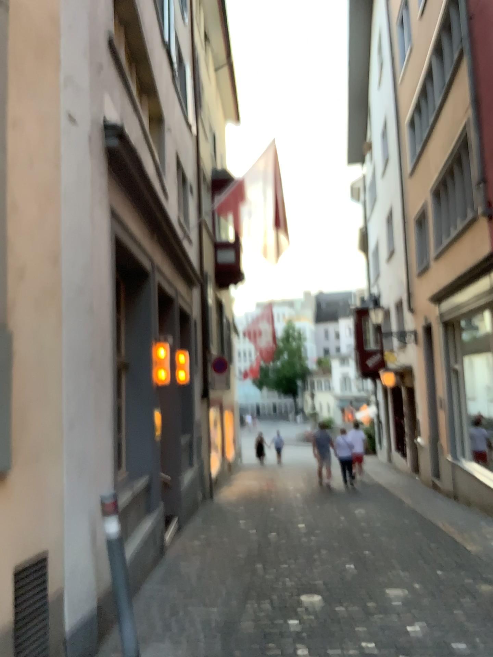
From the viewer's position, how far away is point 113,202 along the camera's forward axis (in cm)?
478

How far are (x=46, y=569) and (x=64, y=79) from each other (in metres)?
2.96

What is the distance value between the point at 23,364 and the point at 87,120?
1935mm

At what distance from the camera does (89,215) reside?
398 cm

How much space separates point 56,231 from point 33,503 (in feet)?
5.14

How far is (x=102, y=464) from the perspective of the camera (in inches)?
161

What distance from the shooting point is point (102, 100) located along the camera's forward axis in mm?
4379

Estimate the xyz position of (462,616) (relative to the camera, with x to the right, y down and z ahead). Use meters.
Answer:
(1.49, 2.03, 3.82)

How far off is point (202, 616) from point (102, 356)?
2072mm

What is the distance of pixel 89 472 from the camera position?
3.75 m

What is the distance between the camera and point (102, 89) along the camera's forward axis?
14.4 feet

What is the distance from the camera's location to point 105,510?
11.7 feet

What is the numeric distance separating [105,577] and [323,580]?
1.89m

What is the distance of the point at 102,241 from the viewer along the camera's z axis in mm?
4336

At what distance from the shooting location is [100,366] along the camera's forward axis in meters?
4.17

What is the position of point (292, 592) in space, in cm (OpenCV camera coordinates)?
(37, 214, 437)

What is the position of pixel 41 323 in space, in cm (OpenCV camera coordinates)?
(-115, 1, 311)
